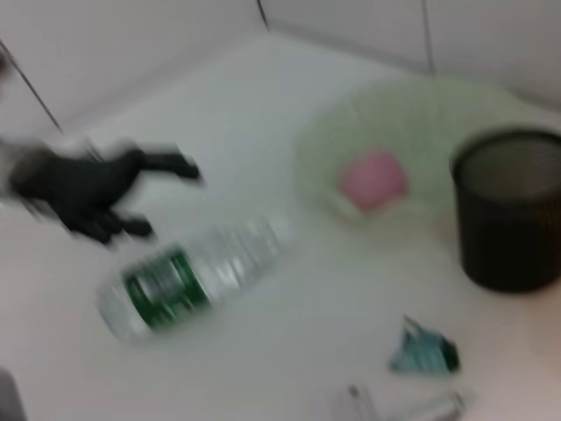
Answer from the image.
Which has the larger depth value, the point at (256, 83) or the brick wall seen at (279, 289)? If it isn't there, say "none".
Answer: none
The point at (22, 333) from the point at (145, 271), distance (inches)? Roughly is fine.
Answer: approx. 7 inches
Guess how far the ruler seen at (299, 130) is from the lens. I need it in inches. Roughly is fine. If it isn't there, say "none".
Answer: none
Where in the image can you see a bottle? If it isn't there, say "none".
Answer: (189, 279)
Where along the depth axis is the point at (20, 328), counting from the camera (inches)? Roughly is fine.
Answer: approx. 20 inches
